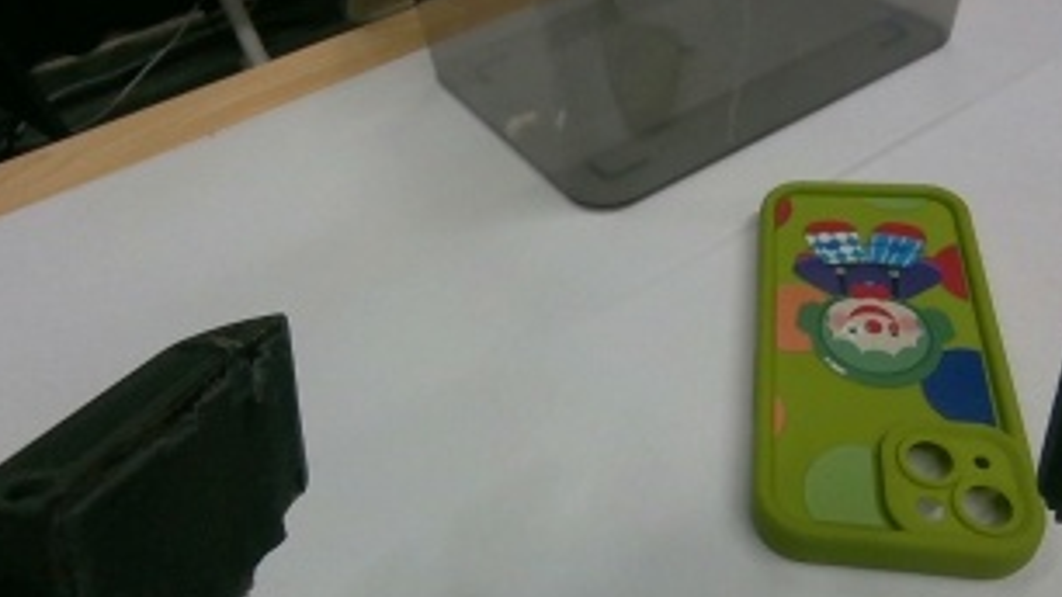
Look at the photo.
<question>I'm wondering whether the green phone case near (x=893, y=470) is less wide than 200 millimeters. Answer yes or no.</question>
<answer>Yes.</answer>
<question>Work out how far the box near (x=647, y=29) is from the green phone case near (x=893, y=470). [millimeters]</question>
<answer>167</answer>
